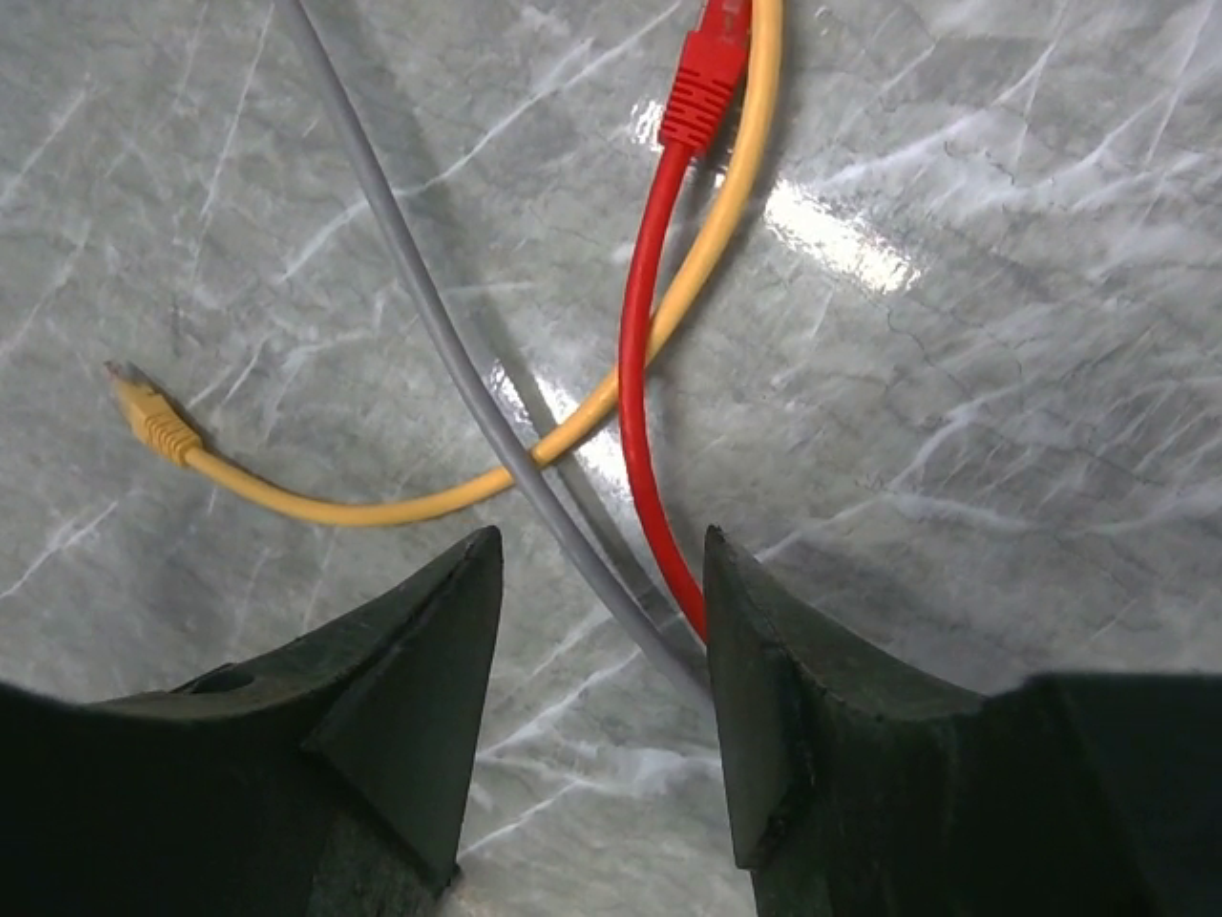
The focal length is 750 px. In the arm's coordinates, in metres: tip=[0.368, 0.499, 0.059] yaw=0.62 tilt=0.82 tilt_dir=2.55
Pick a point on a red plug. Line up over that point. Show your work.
Red plug: at (715, 48)
Where the gripper would land: (642, 523)
Offset right in the image ≈ 0.016 m
Offset up in the image ≈ 0.100 m
Image right, in the arm's axes = (cos(yaw), sin(yaw)) = (cos(0.62), sin(0.62)) = (0.814, 0.581)
Image up, in the arm's axes = (-sin(yaw), cos(yaw)) = (-0.581, 0.814)
Move = offset right × image right + offset up × image up = 0.016 × (0.814, 0.581) + 0.100 × (-0.581, 0.814) = (-0.045, 0.091) m
Target = tip + move = (0.368, 0.499) + (-0.045, 0.091) = (0.323, 0.590) m
Length of the move = √((-0.045)² + 0.091²) = 0.102 m
Lined up before the move (within 0.02 m)? 0.102 ≥ 0.02, so no
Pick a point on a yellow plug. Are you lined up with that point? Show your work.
Yellow plug: at (155, 421)
Where the gripper would land: (642, 523)
Offset right in the image ≈ -0.158 m
Offset up in the image ≈ 0.018 m
Image right, in the arm's axes = (cos(yaw), sin(yaw)) = (cos(0.62), sin(0.62)) = (0.814, 0.581)
Image up, in the arm's axes = (-sin(yaw), cos(yaw)) = (-0.581, 0.814)
Move = offset right × image right + offset up × image up = -0.158 × (0.814, 0.581) + 0.018 × (-0.581, 0.814) = (-0.139, -0.077) m
Target = tip + move = (0.368, 0.499) + (-0.139, -0.077) = (0.229, 0.422) m
Length of the move = √((-0.139)² + (-0.077)²) = 0.159 m
Lined up (within 0.02 m)? 0.159 ≥ 0.02, so no
